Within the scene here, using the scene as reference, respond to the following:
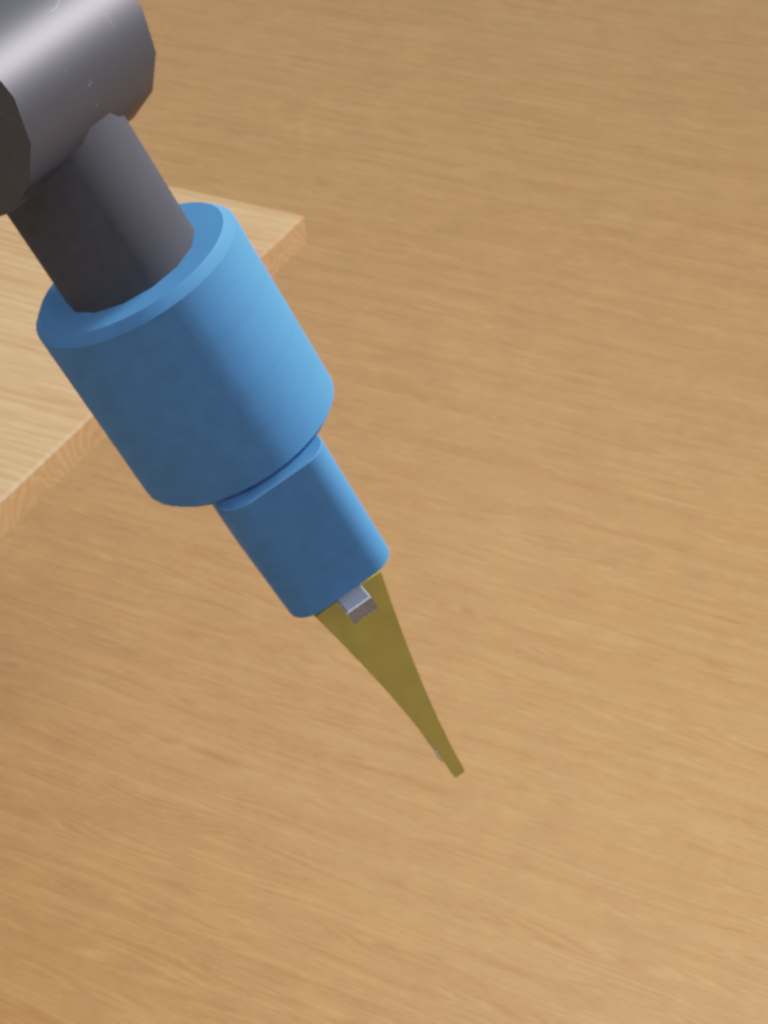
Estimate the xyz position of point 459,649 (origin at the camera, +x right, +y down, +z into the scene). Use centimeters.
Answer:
(9.0, 16.3, 217.9)

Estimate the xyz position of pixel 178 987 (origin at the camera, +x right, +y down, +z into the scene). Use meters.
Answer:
(-0.202, 0.467, 1.805)

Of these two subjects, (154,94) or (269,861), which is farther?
(154,94)

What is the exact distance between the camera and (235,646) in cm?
219.5

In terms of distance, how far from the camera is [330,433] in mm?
2534

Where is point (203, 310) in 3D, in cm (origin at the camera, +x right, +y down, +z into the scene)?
(-5.5, -6.1, 55.9)

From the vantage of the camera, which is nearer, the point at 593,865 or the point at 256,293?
the point at 256,293

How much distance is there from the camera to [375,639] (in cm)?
64.6

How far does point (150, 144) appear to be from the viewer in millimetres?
3241

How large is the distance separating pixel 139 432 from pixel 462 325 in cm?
218.5

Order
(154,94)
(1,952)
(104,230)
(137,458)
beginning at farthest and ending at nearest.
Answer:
(154,94), (1,952), (137,458), (104,230)

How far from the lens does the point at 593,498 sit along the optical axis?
2401 mm

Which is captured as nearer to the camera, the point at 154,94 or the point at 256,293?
the point at 256,293

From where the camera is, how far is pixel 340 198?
306.4cm

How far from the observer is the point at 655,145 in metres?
3.180

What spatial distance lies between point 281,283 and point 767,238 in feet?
2.543

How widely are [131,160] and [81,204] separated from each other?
0.84 inches

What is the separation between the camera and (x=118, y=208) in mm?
550

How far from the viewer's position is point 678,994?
5.841ft

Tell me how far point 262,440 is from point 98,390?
0.176 ft

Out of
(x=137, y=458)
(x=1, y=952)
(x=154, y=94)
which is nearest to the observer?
(x=137, y=458)

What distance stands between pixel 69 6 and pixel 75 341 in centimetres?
9.9

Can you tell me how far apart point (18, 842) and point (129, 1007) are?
0.848 ft
